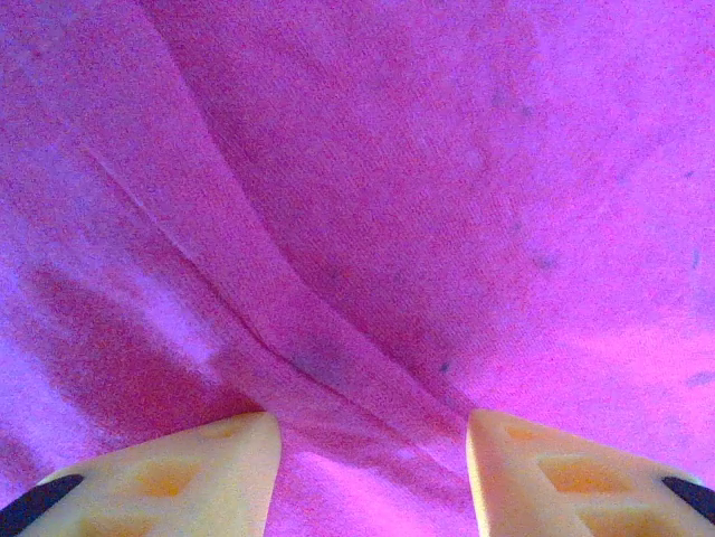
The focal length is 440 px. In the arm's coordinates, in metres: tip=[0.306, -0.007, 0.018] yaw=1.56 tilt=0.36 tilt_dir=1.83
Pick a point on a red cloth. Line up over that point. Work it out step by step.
Red cloth: at (365, 220)
Where the gripper would land: (369, 434)
Error right in the image: about -0.001 m
Error up in the image: about 0.047 m
Image right, in the arm's axes = (cos(yaw), sin(yaw)) = (cos(1.56), sin(1.56)) = (0.011, 1.000)
Image up, in the arm's axes = (-sin(yaw), cos(yaw)) = (-1.000, 0.011)
Move = error right * image right + error up * image up = -0.001 * (0.011, 1.000) + 0.047 * (-1.000, 0.011) = (-0.047, 0.000) m
New position = tip + move = (0.306, -0.007) + (-0.047, 0.000) = (0.259, -0.007) m
Length of the move = sqrt((-0.047)^2 + 0.000^2) = 0.047 m
Lined up already (within 0.02 m)? 0.047 >= 0.02, so no
